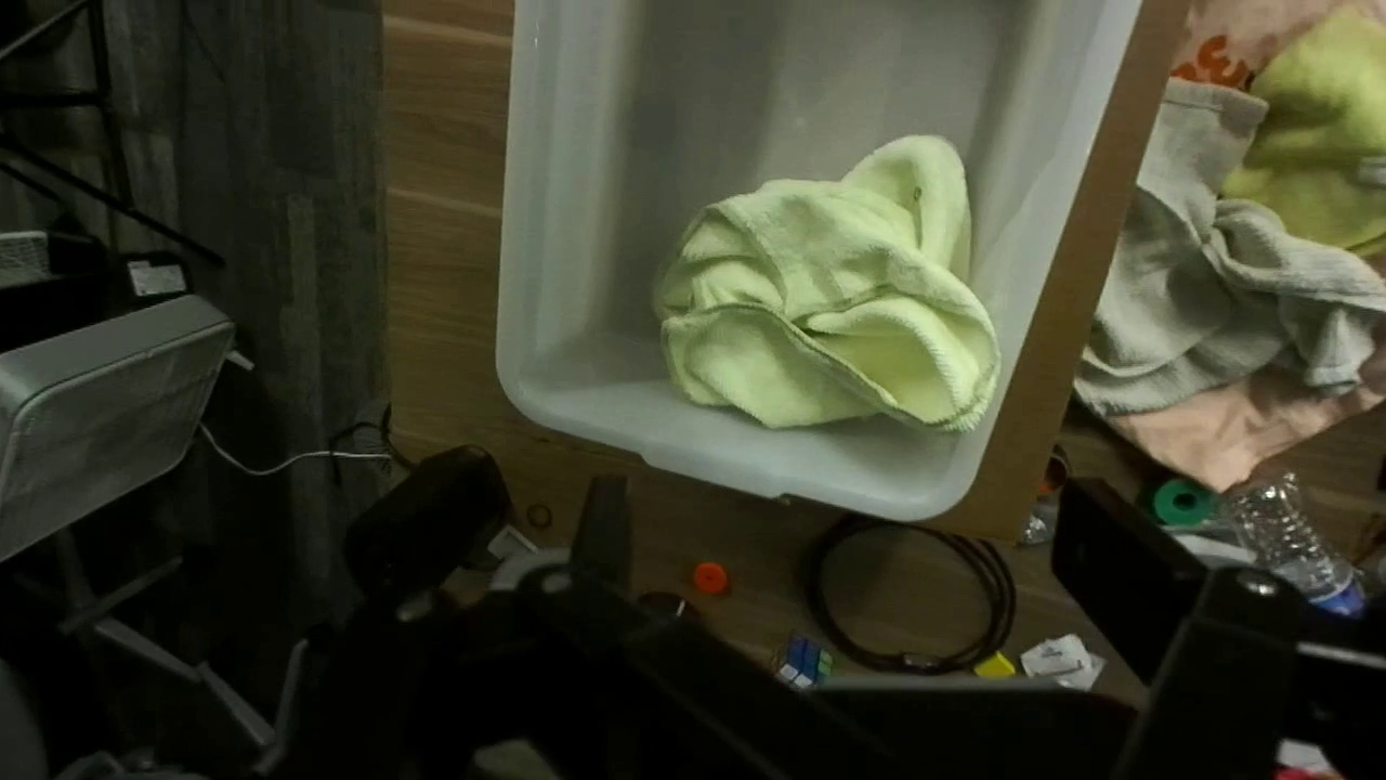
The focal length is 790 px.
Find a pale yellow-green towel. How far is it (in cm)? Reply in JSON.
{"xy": [825, 317], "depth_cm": 42.5}
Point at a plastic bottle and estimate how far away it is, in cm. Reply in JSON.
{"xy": [1263, 505], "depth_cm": 69.1}
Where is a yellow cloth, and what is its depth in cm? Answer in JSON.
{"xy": [1311, 169], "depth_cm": 57.0}
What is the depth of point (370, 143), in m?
1.610
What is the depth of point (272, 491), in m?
2.039
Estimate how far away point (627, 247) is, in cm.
50.3
